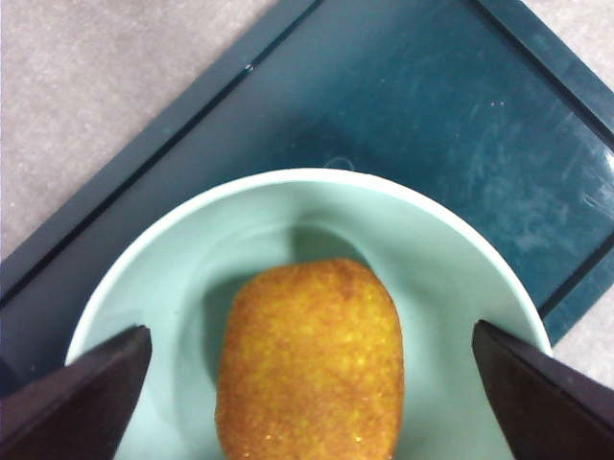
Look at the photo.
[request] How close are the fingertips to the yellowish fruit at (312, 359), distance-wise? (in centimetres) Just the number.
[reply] 0.9
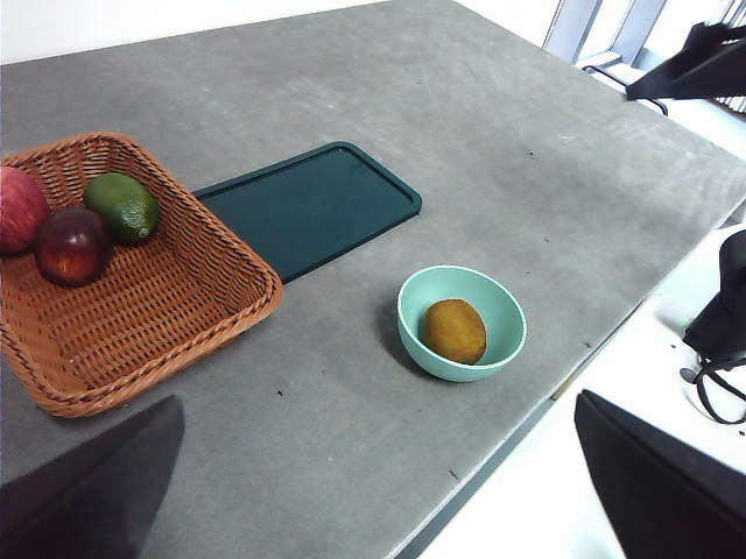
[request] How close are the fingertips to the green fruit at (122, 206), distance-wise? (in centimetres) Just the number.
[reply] 44.1
